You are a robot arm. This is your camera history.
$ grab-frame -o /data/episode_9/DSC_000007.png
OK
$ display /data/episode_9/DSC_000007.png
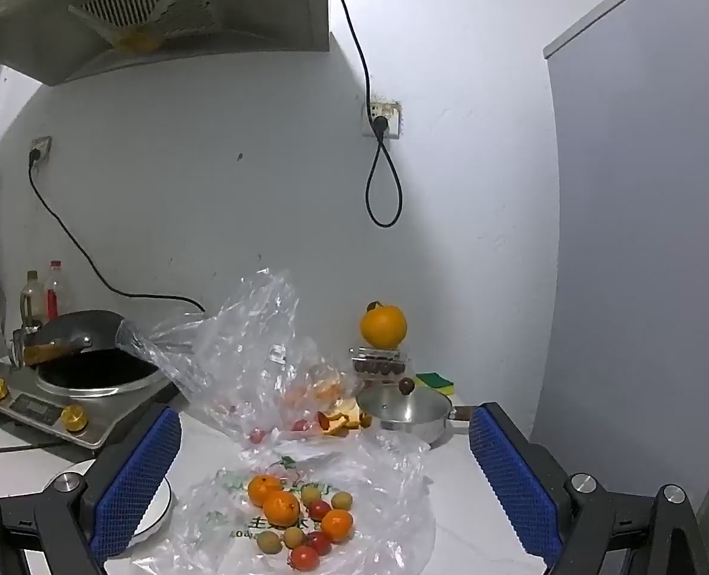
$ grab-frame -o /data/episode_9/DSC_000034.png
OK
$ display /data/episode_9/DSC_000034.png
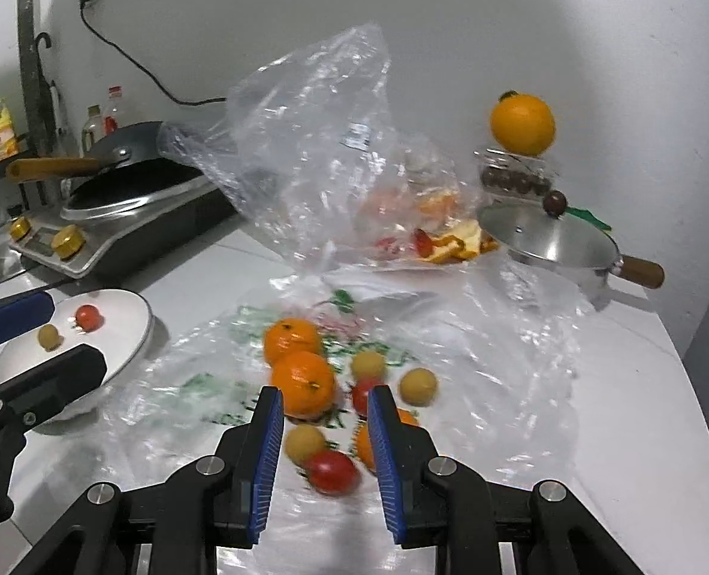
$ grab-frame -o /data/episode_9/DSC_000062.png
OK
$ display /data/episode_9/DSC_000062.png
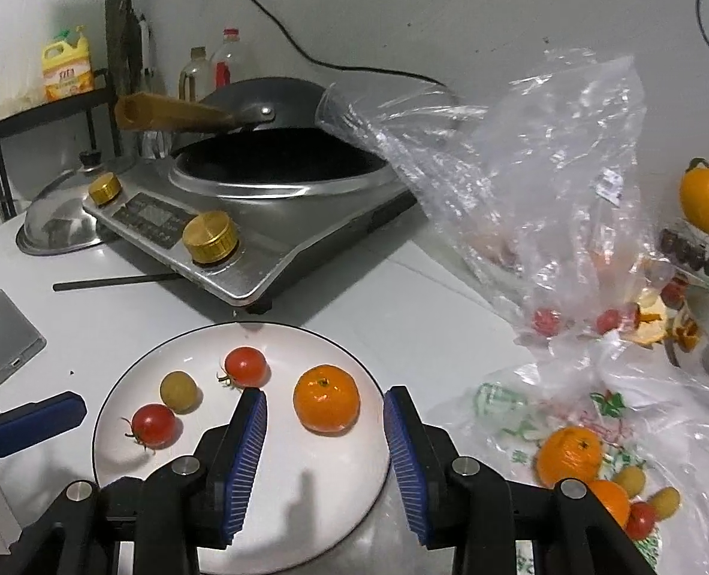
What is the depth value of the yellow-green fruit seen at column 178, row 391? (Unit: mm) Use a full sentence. The yellow-green fruit seen at column 178, row 391 has a depth from the camera of 207 millimetres.
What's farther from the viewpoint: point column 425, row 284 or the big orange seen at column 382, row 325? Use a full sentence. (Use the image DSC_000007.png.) Looking at point column 425, row 284 and the big orange seen at column 382, row 325, the one further back is point column 425, row 284.
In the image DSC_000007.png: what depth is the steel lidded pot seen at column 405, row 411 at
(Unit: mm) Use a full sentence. The steel lidded pot seen at column 405, row 411 is at a depth of 618 millimetres.
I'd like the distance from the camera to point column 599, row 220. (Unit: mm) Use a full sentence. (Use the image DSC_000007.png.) The distance between the lens and point column 599, row 220 is 537 millimetres.
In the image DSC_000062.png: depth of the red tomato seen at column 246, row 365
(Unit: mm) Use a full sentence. Measured from the camera, the red tomato seen at column 246, row 365 is 231 millimetres away.
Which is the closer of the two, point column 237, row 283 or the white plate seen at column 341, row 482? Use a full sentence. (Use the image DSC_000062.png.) Comparing how far point column 237, row 283 and the white plate seen at column 341, row 482 are from the camera, the nearer is the white plate seen at column 341, row 482.
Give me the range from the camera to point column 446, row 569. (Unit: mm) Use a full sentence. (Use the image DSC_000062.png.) In camera coordinates, point column 446, row 569 has a depth of 149 millimetres.
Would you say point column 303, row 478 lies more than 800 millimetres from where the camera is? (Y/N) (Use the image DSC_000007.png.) N
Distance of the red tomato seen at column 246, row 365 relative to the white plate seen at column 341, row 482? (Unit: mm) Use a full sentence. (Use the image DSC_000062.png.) The segment joining the white plate seen at column 341, row 482 and the red tomato seen at column 246, row 365 has a length of 98 millimetres.
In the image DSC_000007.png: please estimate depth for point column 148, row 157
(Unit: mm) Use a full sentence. The range from the camera to point column 148, row 157 is 799 millimetres.
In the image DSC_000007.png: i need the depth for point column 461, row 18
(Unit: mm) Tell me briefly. Point column 461, row 18 is at a depth of 803 millimetres.
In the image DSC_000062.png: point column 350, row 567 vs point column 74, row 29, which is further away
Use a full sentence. Looking at point column 350, row 567 and point column 74, row 29, the one further back is point column 74, row 29.
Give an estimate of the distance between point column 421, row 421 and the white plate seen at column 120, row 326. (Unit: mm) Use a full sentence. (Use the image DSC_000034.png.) Measured in 3D, the distance from point column 421, row 421 to the white plate seen at column 120, row 326 is 292 millimetres.
